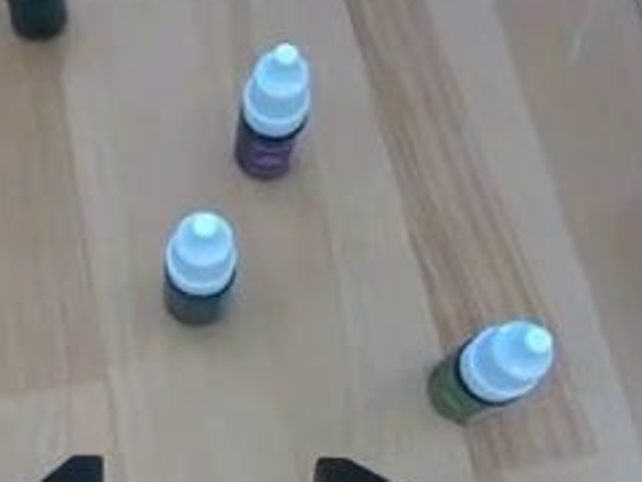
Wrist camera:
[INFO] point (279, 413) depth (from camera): 24cm
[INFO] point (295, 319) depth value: 25cm
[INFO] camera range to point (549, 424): 25cm
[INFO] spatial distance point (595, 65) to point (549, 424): 12cm
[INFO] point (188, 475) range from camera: 23cm
